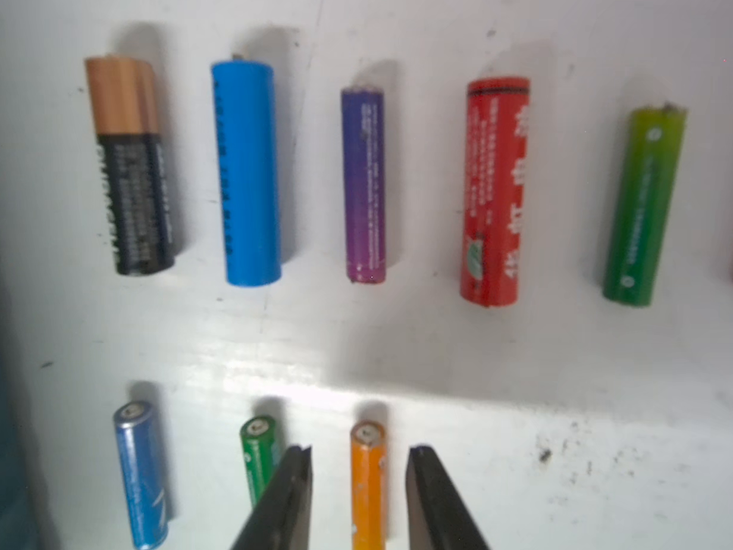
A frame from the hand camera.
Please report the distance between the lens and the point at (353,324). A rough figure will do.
around 11 centimeters
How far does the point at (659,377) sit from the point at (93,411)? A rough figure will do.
around 16 centimeters
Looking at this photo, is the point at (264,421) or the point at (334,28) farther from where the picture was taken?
the point at (264,421)
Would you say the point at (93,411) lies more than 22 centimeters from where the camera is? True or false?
false
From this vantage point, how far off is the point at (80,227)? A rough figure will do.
around 11 centimeters
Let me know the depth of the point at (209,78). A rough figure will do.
around 9 centimeters
